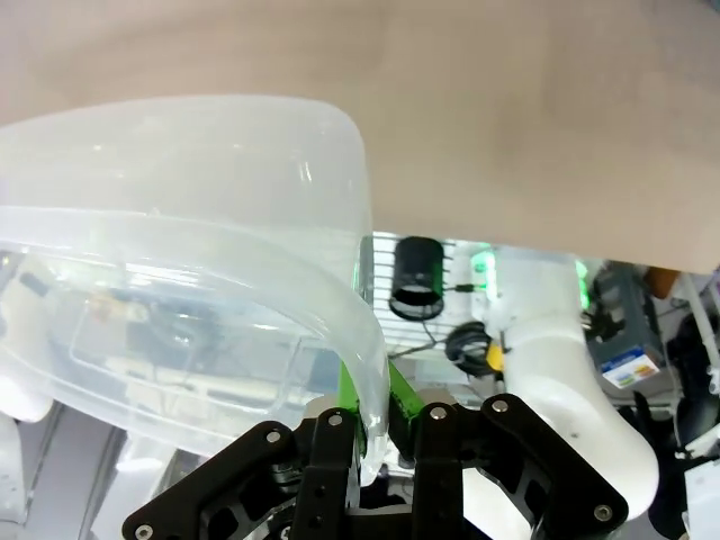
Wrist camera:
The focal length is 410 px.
camera range gap pixel column 560, row 267 over pixel column 356, row 425 ... 39.4cm.
camera range gap pixel column 435, row 158 over pixel column 260, row 32 ... 7.0cm.
pixel column 556, row 133 range from camera ... 29.3cm.
pixel column 425, row 91 distance from viewpoint ... 28.7cm.
distance from camera to pixel column 48, row 46 ... 26.2cm.
d(pixel column 260, row 32, pixel column 556, row 133) ... 24.7cm.
point-to-point distance pixel column 435, row 158–pixel column 356, row 425 ... 27.3cm.
